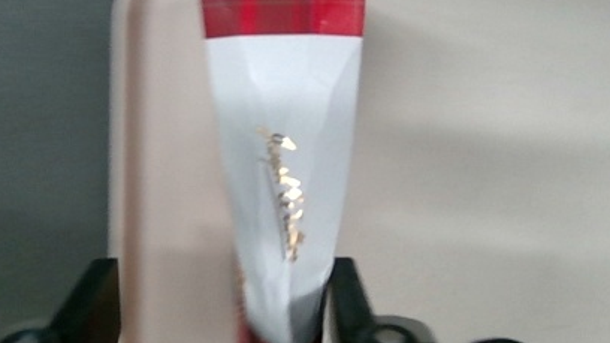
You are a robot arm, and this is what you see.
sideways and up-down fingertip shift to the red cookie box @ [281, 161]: right 2 cm, up 4 cm
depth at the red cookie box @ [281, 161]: 13 cm
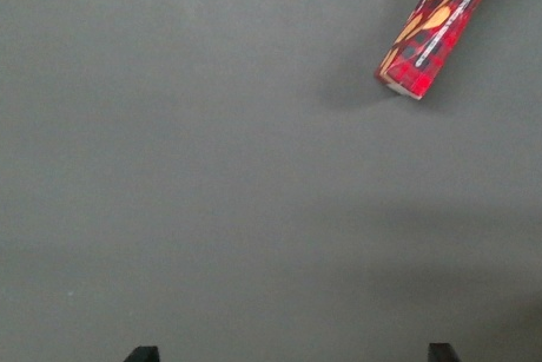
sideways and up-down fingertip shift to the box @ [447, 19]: right 12 cm, up 17 cm
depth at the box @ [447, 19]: 39 cm
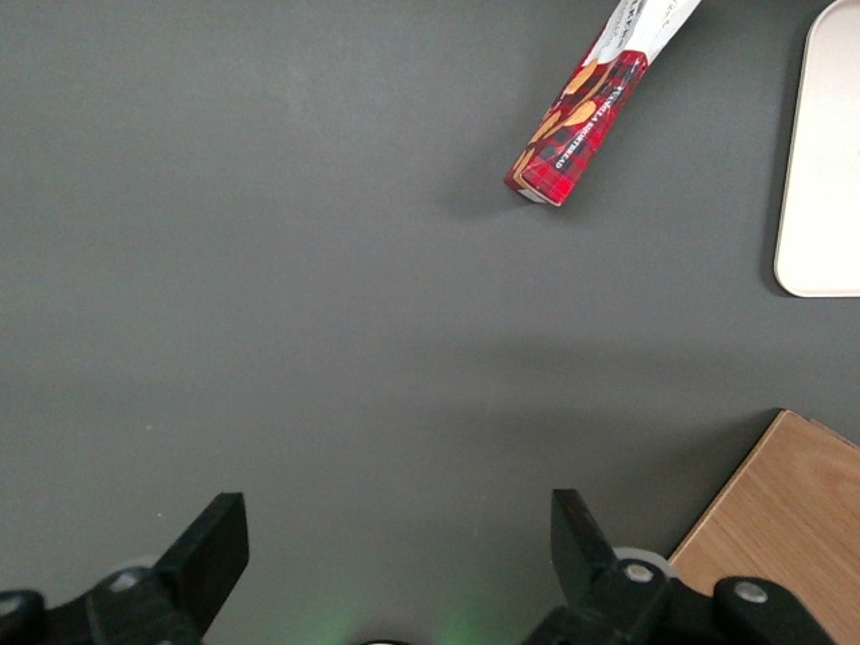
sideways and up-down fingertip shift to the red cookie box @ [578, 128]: right 12 cm, up 16 cm
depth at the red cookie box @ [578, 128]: 39 cm
